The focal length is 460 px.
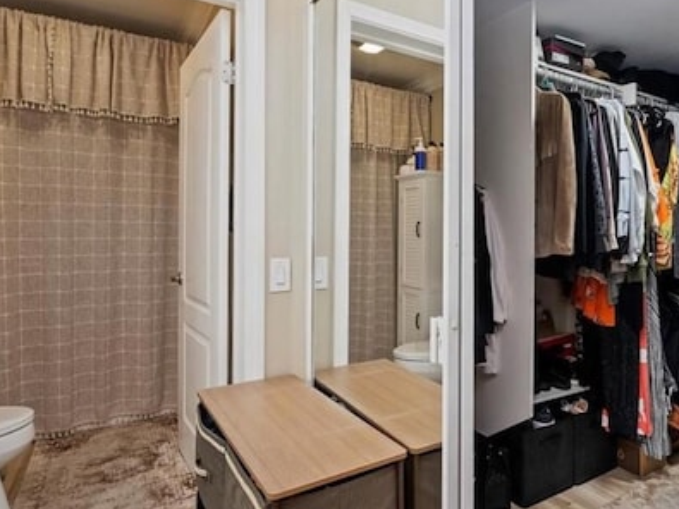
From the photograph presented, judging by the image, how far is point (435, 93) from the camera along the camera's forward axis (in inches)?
43.9

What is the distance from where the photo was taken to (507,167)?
1.06 m

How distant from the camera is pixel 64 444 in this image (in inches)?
113

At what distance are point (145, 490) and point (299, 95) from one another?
78.1 inches

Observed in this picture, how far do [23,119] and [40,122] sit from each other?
0.08 m

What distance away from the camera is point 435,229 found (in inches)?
44.9

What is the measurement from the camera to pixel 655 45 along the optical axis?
0.71 meters

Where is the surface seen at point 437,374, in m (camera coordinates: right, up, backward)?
(0.25, -0.30, -1.13)

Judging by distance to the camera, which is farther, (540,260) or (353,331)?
(353,331)

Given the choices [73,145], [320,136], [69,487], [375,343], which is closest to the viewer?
[375,343]

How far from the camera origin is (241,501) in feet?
3.83

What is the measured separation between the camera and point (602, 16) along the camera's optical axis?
83cm

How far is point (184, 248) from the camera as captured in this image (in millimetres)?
2692

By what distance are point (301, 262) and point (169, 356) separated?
5.92 feet

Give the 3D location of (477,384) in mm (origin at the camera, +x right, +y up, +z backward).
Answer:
(341, -317, -1106)

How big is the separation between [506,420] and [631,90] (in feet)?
2.52

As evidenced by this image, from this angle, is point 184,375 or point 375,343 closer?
point 375,343

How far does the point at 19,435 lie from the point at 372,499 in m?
1.76

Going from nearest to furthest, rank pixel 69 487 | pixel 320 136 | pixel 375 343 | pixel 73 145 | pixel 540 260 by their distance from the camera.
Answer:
pixel 540 260 → pixel 375 343 → pixel 320 136 → pixel 69 487 → pixel 73 145

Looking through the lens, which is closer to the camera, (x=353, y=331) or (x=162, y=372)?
(x=353, y=331)

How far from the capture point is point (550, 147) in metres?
0.98

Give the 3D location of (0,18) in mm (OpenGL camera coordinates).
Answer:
(-1860, 1315, -2692)

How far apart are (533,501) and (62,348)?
9.52 ft
